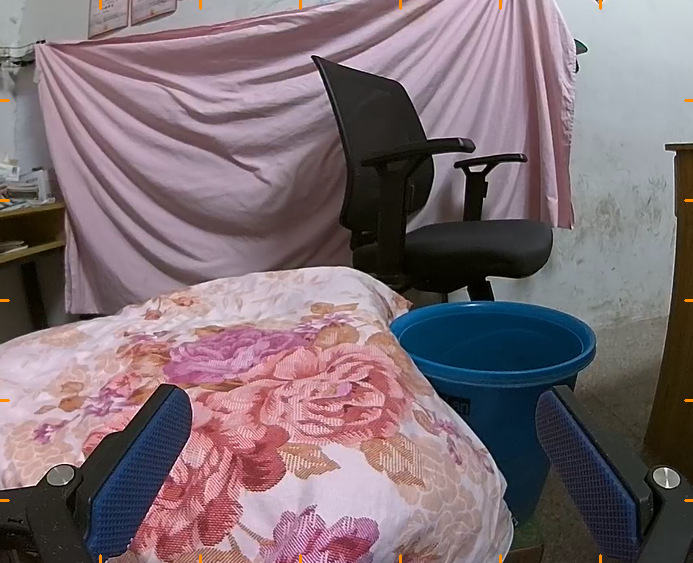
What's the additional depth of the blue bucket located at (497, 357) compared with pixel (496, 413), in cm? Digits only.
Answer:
22.5
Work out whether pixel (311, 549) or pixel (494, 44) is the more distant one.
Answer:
pixel (494, 44)
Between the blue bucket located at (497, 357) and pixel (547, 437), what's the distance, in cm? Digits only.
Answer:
54.6
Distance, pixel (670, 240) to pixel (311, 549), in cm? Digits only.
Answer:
190.3
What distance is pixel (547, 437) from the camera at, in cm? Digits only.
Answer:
9.7
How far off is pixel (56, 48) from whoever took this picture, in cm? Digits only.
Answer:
111.2
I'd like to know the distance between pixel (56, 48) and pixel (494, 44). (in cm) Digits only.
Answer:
164.4
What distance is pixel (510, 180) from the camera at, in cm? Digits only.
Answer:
130.1
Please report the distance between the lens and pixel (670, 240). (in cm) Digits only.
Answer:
138.9
